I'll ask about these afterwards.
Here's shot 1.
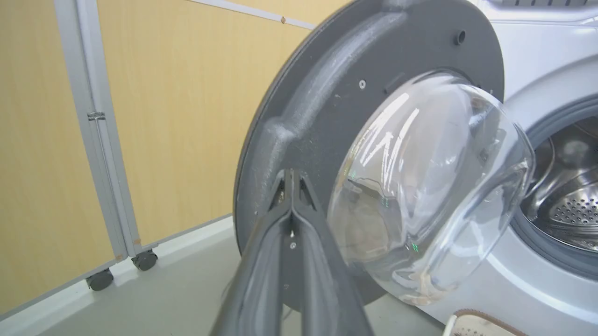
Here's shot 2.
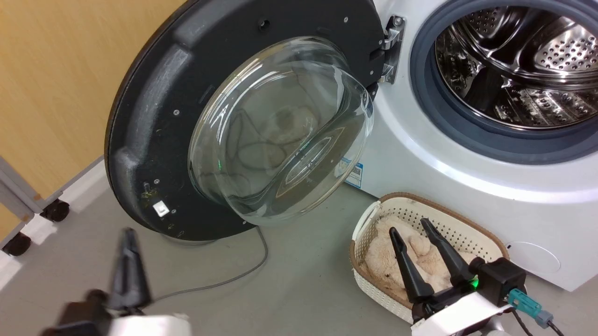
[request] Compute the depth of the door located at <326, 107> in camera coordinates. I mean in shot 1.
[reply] ~19.1 cm
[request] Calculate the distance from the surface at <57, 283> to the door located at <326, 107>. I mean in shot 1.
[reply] ~79.3 cm
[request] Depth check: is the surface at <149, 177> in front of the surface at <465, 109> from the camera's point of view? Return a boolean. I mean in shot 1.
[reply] false
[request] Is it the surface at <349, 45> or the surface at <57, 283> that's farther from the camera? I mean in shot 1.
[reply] the surface at <57, 283>
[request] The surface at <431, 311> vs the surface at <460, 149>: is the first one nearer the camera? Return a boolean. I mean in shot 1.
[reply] false
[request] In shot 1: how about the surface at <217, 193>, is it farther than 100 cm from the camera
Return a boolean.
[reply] false
